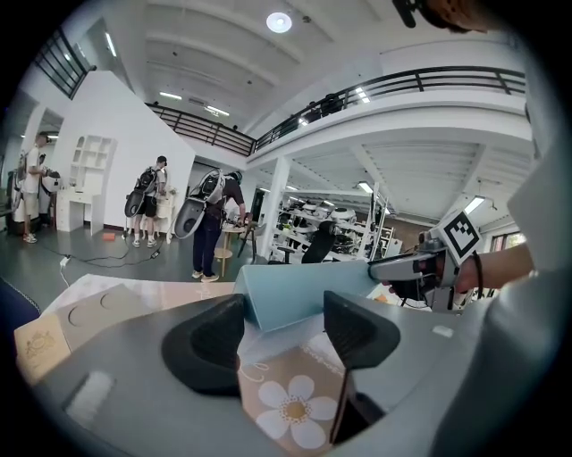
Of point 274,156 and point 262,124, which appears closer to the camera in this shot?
point 274,156

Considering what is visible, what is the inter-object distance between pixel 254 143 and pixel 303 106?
96.54 inches

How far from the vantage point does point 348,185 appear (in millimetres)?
4337

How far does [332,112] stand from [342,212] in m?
2.325

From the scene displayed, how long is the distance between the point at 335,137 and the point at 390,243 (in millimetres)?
5640

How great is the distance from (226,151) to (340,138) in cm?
404.3

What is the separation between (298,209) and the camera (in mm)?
2462

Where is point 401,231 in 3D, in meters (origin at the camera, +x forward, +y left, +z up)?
(5.012, -5.239, -0.181)

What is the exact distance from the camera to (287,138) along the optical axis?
101.33 inches

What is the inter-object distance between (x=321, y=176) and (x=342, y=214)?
297.6 cm

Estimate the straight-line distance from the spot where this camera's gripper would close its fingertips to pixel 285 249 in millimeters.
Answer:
1725

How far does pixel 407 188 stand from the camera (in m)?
2.902

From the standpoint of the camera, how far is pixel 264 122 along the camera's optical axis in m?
5.610

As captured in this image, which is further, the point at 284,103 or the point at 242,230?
the point at 284,103

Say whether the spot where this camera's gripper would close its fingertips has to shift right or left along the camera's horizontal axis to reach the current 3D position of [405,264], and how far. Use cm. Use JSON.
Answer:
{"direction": "right", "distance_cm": 15.3}

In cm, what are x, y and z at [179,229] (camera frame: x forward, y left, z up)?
(121.2, 113.5, -2.3)

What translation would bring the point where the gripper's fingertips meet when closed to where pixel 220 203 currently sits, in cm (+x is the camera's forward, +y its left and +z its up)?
(134.0, 76.7, 32.8)

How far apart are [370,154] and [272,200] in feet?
7.378

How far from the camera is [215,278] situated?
1665mm

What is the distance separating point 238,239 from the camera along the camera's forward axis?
4.045 meters

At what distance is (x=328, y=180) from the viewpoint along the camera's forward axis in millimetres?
4547

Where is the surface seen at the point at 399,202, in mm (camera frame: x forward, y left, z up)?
(4104, -4192, 950)

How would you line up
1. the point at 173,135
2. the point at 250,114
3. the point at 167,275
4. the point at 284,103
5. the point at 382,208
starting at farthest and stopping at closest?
1. the point at 250,114
2. the point at 284,103
3. the point at 173,135
4. the point at 382,208
5. the point at 167,275

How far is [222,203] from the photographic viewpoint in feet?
4.856

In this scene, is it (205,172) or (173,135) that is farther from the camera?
(205,172)

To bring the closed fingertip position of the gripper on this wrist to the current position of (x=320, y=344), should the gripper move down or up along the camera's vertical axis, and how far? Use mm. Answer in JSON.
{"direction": "down", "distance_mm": 322}

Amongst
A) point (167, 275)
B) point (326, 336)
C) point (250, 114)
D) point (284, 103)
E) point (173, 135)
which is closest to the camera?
point (326, 336)
